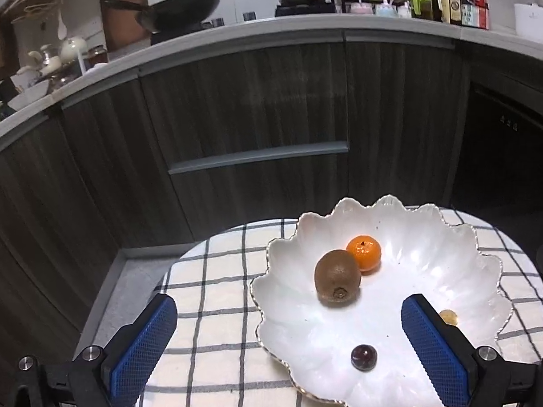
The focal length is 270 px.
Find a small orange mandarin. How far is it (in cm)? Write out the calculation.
Position in the image: (364, 252)
Opposite edges: (355, 236), (377, 268)
Size in pixels = sqrt((377 - 355)^2 + (268 - 236)^2) = 39 px
True size: about 5.1 cm
Depth = focal length * true size / size in pixels = 270 * 5.1 / 39 = 35.3 cm
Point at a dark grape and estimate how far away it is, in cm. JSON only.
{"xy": [364, 357], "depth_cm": 24.0}
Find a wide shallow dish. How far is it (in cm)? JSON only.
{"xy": [460, 258], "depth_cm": 30.0}
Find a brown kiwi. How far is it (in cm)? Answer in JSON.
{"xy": [336, 277], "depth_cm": 29.4}
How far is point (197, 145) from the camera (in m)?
0.790
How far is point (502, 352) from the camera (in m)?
0.223
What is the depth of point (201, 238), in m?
1.026
